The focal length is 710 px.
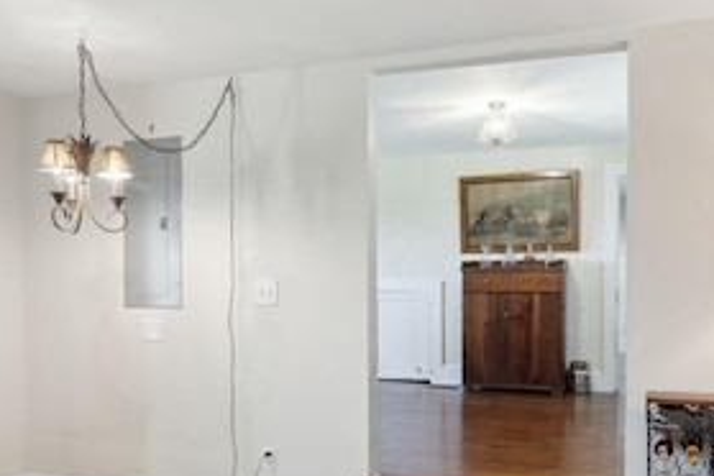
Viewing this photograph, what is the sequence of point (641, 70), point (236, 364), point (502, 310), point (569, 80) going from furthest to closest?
1. point (502, 310)
2. point (569, 80)
3. point (236, 364)
4. point (641, 70)

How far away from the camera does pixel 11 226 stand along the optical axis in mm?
4402

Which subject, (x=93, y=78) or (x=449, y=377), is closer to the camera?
(x=93, y=78)

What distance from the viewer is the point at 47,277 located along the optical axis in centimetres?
442

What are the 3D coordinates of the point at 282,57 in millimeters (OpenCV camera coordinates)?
(-382, -907, 3777)

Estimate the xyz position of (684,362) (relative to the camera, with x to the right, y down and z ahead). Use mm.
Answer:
(1472, 568, 3121)

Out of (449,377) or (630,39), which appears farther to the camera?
(449,377)

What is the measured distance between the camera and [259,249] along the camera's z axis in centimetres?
393

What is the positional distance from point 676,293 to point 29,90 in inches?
148

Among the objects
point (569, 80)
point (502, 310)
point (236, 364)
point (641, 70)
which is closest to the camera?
point (641, 70)

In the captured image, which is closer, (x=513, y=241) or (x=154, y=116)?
(x=154, y=116)

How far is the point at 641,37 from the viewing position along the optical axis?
332cm

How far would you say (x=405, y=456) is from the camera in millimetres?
4268

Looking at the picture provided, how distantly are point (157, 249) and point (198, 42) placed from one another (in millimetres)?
1244

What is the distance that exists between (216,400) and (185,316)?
52cm

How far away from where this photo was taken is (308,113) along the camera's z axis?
3898 millimetres

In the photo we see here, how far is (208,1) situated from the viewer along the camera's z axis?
305 centimetres

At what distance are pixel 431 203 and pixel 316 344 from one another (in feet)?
13.2

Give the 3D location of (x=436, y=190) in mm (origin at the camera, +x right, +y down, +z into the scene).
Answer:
(839, -461, 7555)

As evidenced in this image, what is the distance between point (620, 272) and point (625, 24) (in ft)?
12.7

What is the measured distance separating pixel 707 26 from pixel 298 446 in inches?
111

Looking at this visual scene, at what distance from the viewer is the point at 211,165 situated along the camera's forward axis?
4066mm

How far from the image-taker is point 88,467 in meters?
4.18
